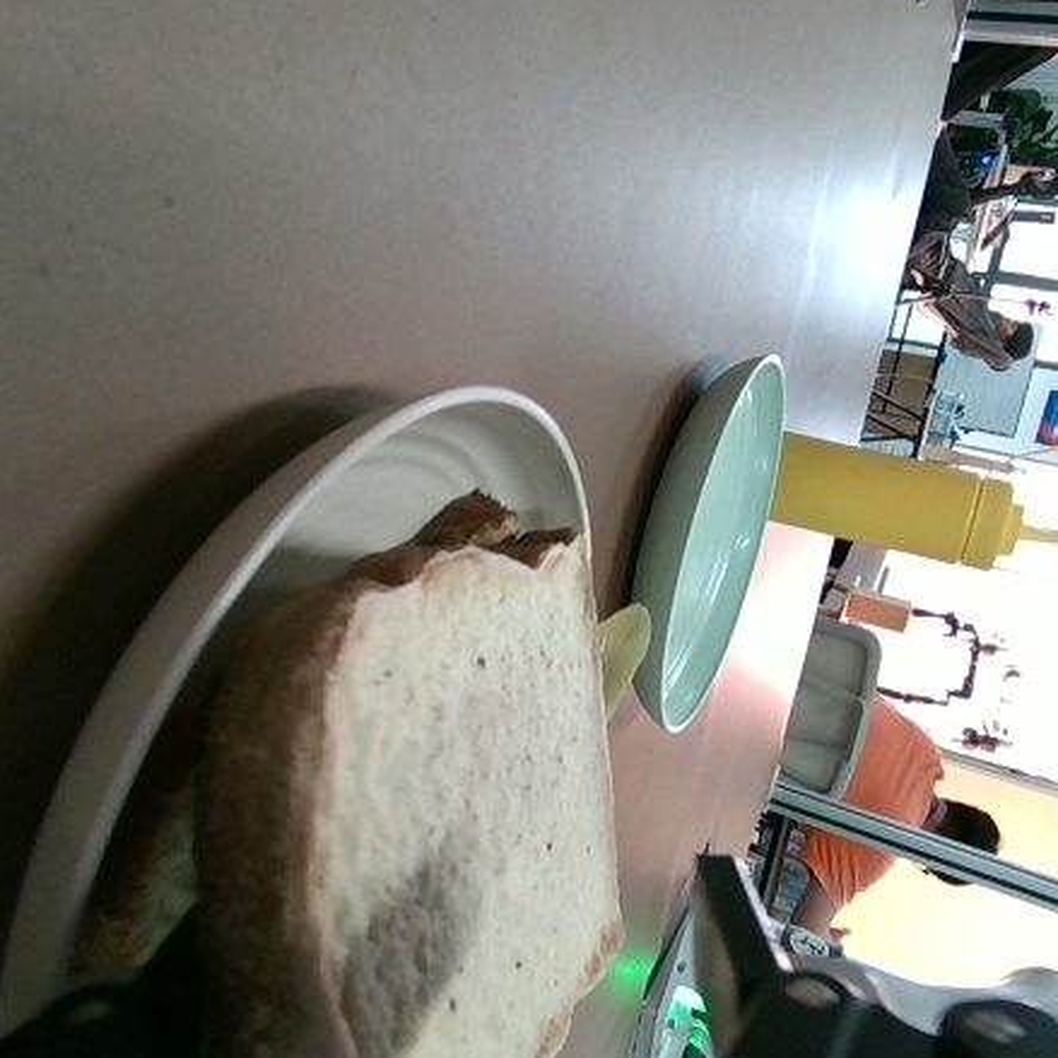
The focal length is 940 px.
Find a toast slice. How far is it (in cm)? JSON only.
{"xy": [406, 859], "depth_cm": 14.3}
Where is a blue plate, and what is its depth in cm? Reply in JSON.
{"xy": [695, 502], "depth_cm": 39.8}
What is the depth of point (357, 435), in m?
0.159
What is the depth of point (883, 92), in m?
0.764
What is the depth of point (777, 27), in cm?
42.9
